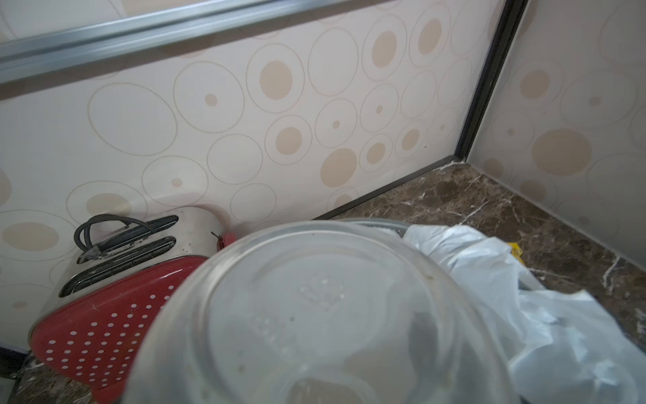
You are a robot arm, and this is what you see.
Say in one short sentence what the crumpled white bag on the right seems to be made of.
It seems to be made of thin plastic.

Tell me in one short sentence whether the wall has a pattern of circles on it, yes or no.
Yes, the wall has a pattern of circles on it.

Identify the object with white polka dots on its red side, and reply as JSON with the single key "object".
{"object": "toaster"}

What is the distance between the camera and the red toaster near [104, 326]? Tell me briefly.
The camera is 303 millimetres from the red toaster near [104, 326].

